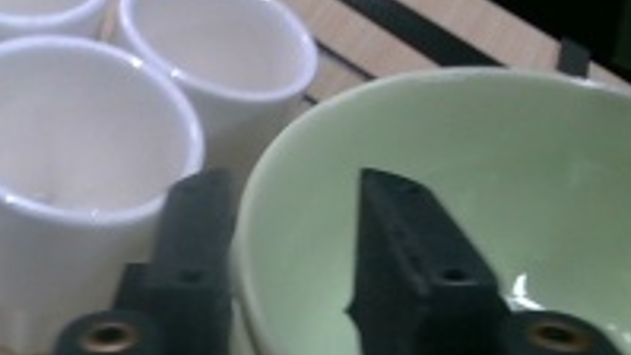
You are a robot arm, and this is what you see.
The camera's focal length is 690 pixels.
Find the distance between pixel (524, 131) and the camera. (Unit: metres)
About 0.187 m
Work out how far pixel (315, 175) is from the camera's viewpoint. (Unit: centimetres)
About 16.5 cm
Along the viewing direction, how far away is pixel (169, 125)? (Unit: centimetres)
About 17.9 cm
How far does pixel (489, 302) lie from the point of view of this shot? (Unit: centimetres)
About 7.4 cm
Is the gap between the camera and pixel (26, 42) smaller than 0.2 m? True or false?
True
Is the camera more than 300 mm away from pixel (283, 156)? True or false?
False
